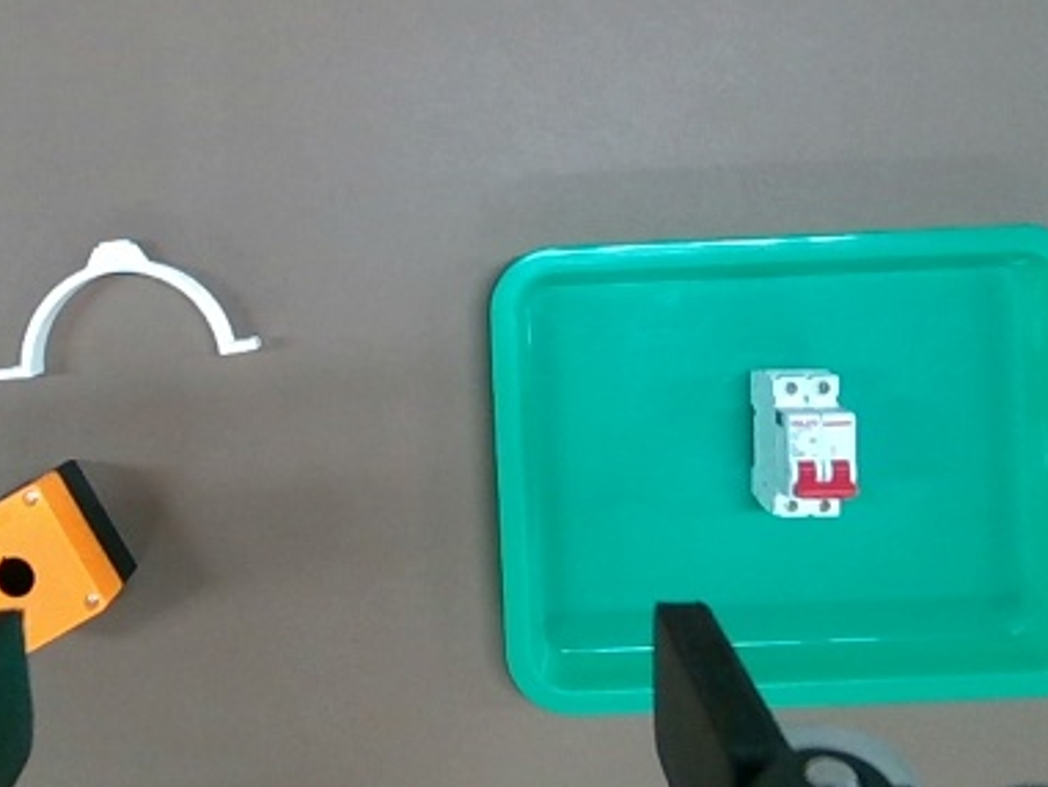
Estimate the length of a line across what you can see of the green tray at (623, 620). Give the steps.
Physical span: about 26.4 cm
Opposite edges: (787, 239), (808, 706)
Span in the image = sqrt((808 - 787)^2 + (706 - 239)^2) = 467 px
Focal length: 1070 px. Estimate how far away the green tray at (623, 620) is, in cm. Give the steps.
Depth = focal length * physical span / span in the image = 1070 * 26.4 / 467 = 60.5 cm
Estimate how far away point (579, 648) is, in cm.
62.1
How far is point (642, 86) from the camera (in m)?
0.62
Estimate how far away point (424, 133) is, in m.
0.62
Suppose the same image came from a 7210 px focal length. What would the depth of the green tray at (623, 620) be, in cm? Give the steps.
Depth = focal length * physical span / span in the image = 7210 * 26.4 / 467 = 407.6 cm
